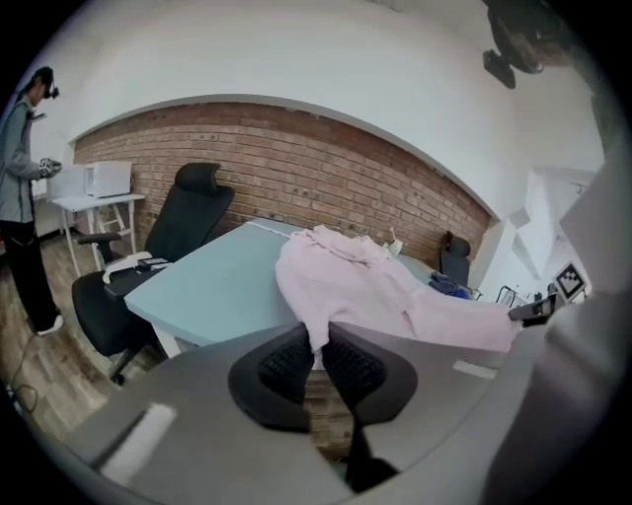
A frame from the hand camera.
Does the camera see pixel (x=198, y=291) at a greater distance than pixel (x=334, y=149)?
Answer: No
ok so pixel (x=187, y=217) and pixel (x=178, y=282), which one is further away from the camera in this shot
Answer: pixel (x=187, y=217)
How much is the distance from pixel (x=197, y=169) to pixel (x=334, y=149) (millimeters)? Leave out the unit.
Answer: 767
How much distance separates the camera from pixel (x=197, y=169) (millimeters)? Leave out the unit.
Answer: 611
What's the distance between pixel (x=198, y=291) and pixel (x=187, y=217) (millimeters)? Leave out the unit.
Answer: 654
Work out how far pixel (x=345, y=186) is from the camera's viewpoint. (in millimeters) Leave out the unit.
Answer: 854
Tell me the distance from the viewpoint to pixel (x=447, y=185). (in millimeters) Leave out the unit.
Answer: 878
